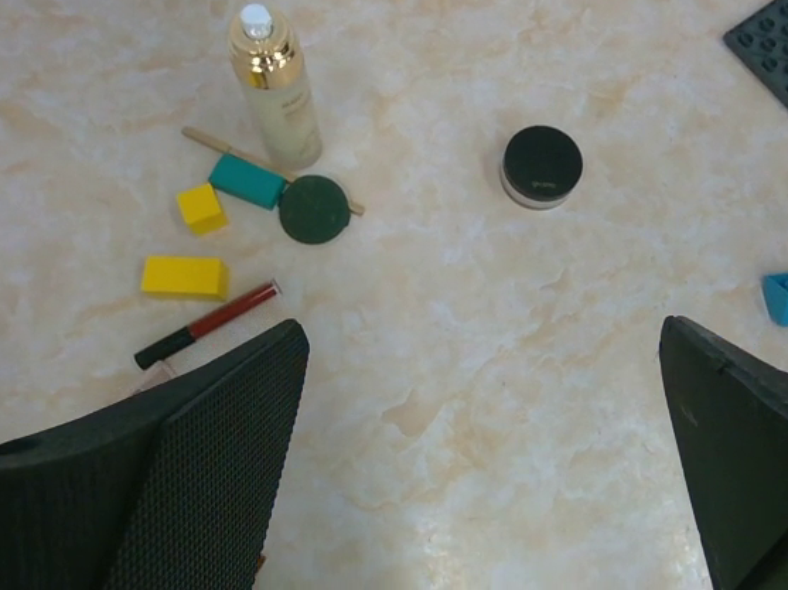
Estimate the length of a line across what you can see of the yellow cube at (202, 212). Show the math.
Real span ≈ 3.2 cm
Edge pixels: (192, 189), (210, 230)
Apparent span = √((210 − 192)² + (230 − 189)²) = 45 px
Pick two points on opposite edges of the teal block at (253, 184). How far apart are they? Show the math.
Real span ≈ 5.2 cm
Edge pixels: (216, 168), (279, 196)
Apparent span = √((279 − 216)² + (196 − 168)²) = 69 px
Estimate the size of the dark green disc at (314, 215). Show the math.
Real span ≈ 5.2 cm
Edge pixels: (306, 175), (320, 242)
Apparent span = √((320 − 306)² + (242 − 175)²) = 68 px
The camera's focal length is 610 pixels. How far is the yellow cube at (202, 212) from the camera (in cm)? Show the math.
Distance = focal length × real span / apparent span = 610 × 3.2 / 45 = 43.4 cm
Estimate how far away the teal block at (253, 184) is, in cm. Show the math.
Distance = focal length × real span / apparent span = 610 × 5.2 / 69 = 46.0 cm
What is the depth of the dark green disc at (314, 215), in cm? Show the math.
Distance = focal length × real span / apparent span = 610 × 5.2 / 68 = 46.6 cm
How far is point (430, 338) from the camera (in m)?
0.45
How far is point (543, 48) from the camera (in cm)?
54.3
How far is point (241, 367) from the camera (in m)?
0.11
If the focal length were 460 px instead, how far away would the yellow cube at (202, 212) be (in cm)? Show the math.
Distance = focal length × real span / apparent span = 460 × 3.2 / 45 = 32.7 cm
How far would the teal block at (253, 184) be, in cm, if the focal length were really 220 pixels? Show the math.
Distance = focal length × real span / apparent span = 220 × 5.2 / 69 = 16.6 cm
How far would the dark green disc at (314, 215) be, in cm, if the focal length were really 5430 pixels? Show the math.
Distance = focal length × real span / apparent span = 5430 × 5.2 / 68 = 415.2 cm
